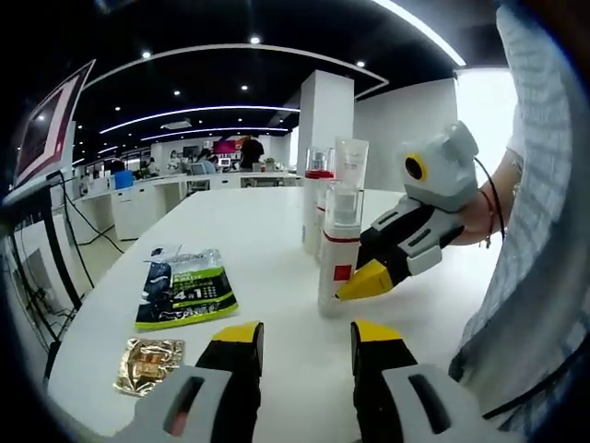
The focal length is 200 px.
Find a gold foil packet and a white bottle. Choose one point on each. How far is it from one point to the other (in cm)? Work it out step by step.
Gold foil packet: pixel (164, 355), depth ≈ 10.7 cm
White bottle: pixel (341, 235), depth ≈ 14.7 cm
Offset across the image ≈ 17.6 cm
Depth offset = 14.7 − 10.7 = 4.0 cm
Distance = √(offset across the image² + depth offset²) = √(17.6² + 4.0²) = 18.0 cm
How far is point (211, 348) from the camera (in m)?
0.07
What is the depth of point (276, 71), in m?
2.49
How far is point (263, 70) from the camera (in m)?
2.44
